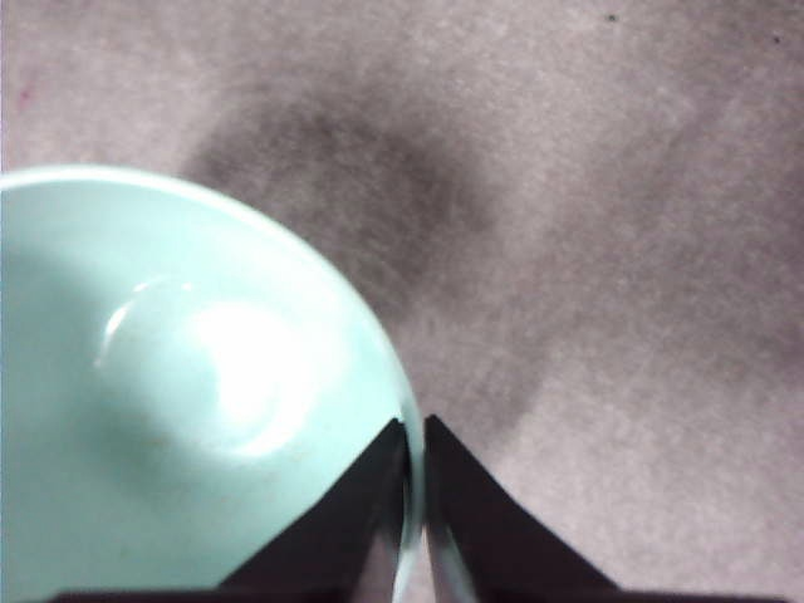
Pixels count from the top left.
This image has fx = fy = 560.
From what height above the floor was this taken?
0.143 meters
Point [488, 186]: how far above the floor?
0.000 meters
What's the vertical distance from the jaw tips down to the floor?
0.031 meters
